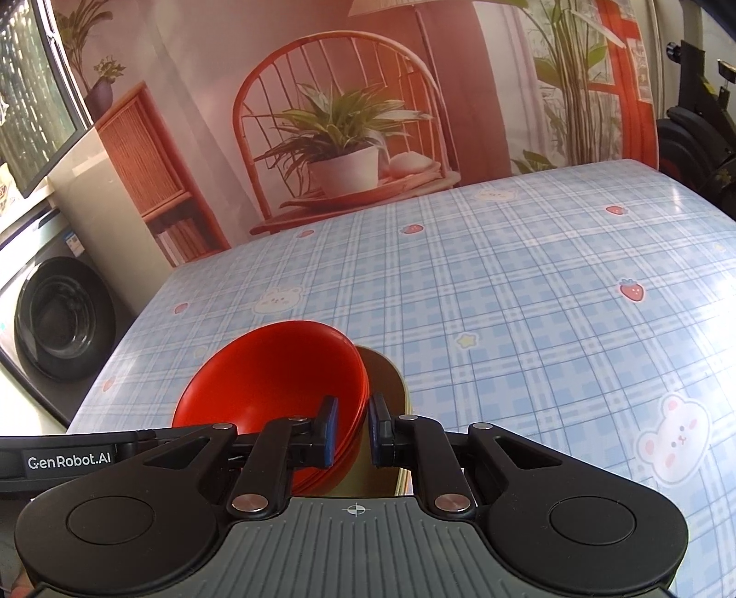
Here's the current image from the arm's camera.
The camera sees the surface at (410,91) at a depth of 0.531 metres.
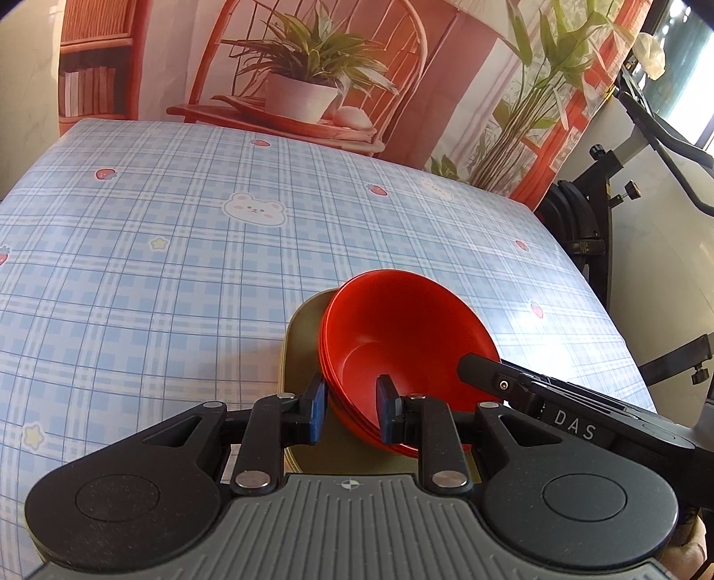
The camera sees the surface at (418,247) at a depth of 0.393 metres.
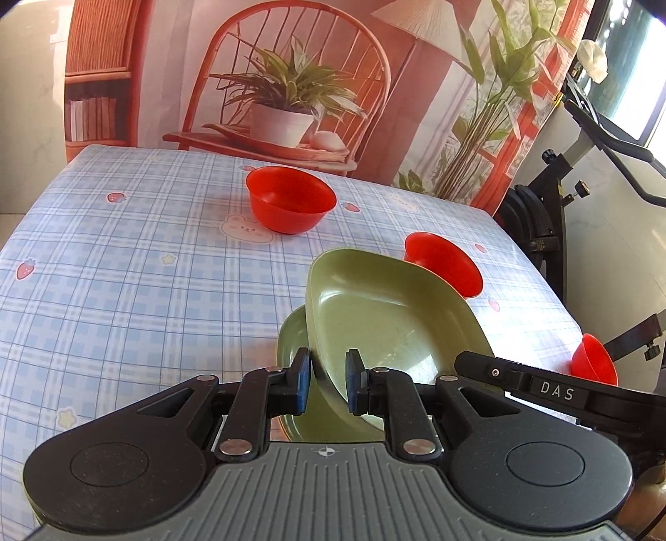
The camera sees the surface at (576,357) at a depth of 0.372 metres.
